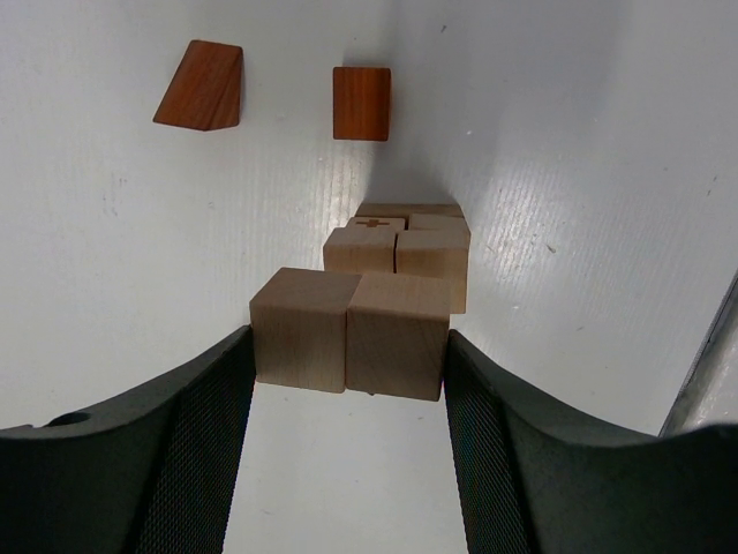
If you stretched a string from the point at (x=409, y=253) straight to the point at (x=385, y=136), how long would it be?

3.2 in.

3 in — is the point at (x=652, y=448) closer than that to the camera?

Yes.

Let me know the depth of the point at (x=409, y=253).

7.6 in.

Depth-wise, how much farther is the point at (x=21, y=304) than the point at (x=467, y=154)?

2.8 in.

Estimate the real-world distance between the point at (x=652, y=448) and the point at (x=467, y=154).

9.1 in.

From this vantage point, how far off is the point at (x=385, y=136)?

9.5 in.

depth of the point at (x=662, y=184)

9.8 in.

